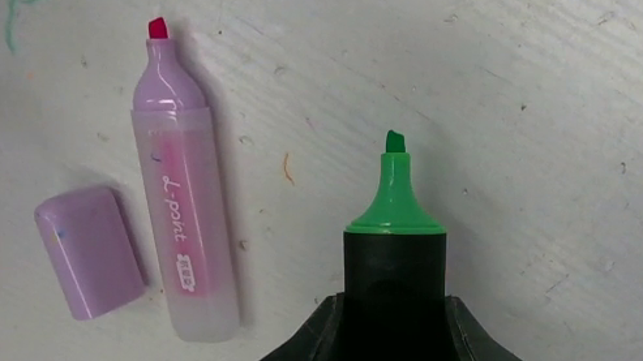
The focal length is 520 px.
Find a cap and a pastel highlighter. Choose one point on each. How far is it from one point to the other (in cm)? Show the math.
Cap: pixel (80, 222), depth ≈ 16.2 cm
Pastel highlighter: pixel (172, 116), depth ≈ 14.8 cm
Difference in the image plane ≈ 4.7 cm
Depth difference = 16.2 − 14.8 = 1.4 cm
Straight-line distance = √(difference in the image plane² + depth difference²) = √(4.7² + 1.4²) = 4.9 cm
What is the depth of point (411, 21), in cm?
14.5
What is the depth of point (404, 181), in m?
0.14
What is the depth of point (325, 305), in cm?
13.2
